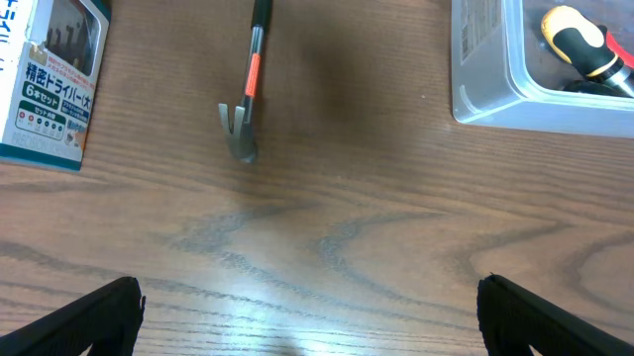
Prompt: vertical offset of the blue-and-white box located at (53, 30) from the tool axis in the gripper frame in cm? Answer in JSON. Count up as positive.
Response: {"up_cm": 6.8}

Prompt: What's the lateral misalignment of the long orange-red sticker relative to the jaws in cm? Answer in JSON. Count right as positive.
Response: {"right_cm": -4.8}

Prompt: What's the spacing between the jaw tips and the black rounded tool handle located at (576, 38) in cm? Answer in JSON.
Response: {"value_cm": 30.6}

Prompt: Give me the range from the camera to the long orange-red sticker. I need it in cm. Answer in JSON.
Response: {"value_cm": 23.7}

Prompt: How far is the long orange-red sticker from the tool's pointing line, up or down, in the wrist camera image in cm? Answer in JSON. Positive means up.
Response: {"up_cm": 4.0}

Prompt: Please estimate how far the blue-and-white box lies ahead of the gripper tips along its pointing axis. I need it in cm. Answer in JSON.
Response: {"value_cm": 14.8}

